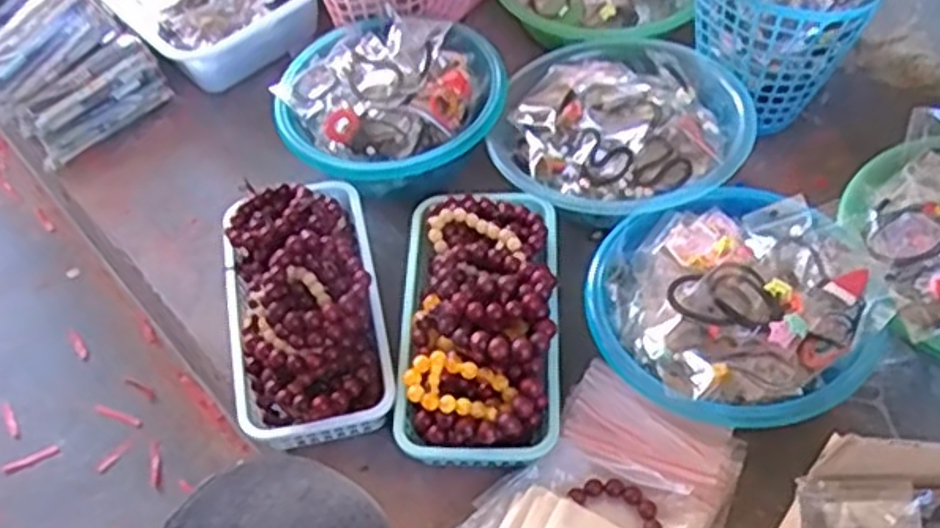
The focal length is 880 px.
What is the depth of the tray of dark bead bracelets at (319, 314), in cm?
75.1
